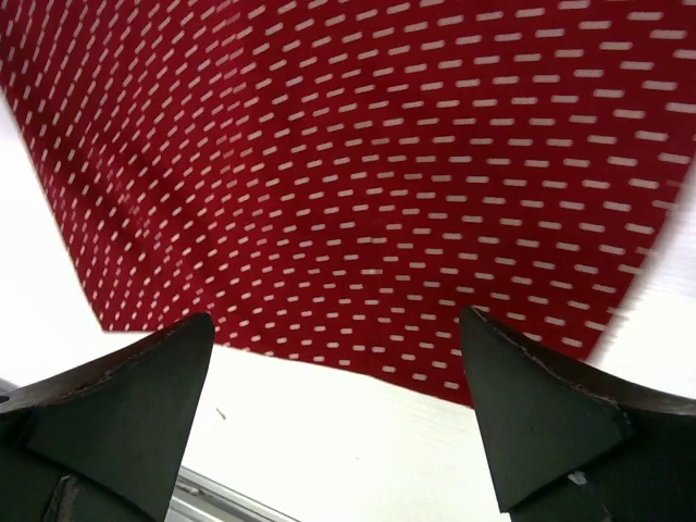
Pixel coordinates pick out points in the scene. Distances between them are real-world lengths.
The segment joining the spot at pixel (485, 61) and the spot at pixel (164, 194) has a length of 20.4 centimeters.
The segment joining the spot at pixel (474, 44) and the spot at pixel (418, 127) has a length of 4.3 centimeters.
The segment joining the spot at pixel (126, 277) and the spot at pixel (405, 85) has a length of 23.2 centimeters.
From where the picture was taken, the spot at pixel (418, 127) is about 20.7 centimeters away.
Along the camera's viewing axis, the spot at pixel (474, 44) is 18.8 centimeters out.
